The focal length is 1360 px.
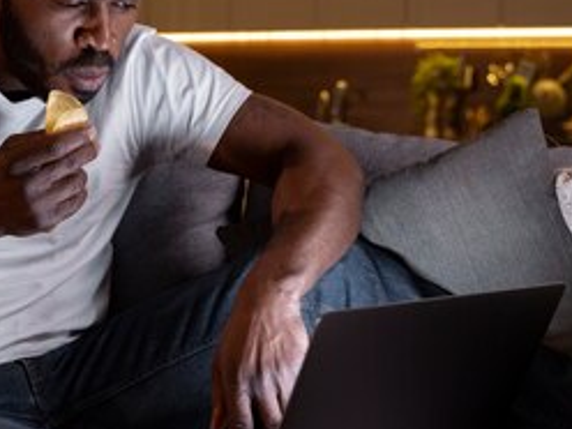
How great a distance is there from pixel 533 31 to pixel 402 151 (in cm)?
421

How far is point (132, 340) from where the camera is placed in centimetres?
163

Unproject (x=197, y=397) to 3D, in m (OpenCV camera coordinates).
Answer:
(-0.11, 0.22, 1.61)

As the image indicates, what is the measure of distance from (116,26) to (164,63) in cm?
17

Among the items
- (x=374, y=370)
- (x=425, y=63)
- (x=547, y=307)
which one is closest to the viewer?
(x=374, y=370)

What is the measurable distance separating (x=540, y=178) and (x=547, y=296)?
48cm

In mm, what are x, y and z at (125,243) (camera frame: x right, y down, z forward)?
(-225, 40, 1902)

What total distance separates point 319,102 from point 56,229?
15.9 ft

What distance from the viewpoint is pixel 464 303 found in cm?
120

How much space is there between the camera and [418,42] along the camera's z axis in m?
6.31

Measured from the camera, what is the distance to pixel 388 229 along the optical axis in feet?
5.85

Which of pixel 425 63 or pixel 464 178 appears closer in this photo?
pixel 464 178

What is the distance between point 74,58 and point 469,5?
182 inches

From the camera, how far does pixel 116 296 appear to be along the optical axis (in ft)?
6.19

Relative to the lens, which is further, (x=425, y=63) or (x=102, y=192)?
(x=425, y=63)

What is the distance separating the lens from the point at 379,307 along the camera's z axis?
110cm

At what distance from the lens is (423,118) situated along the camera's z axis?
607 centimetres

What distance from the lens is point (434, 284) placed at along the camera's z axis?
179cm

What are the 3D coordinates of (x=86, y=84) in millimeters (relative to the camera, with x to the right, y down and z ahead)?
(-243, -159, 1656)

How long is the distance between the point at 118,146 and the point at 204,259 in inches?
9.3

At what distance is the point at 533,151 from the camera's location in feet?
6.02

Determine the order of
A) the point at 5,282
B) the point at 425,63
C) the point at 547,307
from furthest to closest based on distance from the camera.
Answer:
the point at 425,63, the point at 5,282, the point at 547,307
